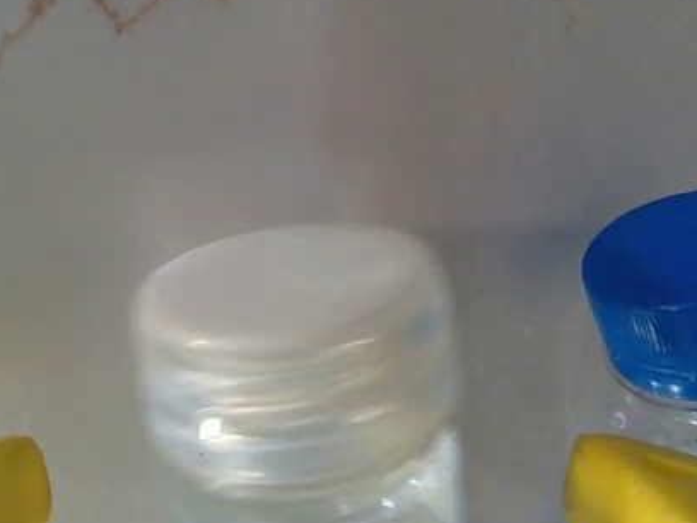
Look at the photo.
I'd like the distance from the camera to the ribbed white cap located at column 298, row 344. 10.5 centimeters
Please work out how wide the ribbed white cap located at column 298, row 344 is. 5.6 centimeters
